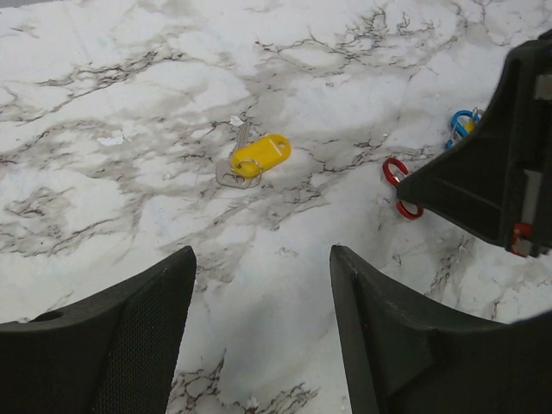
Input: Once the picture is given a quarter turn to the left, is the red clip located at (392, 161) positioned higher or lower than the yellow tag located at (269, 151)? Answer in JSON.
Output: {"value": "higher"}
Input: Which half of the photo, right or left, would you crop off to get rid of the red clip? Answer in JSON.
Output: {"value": "right"}
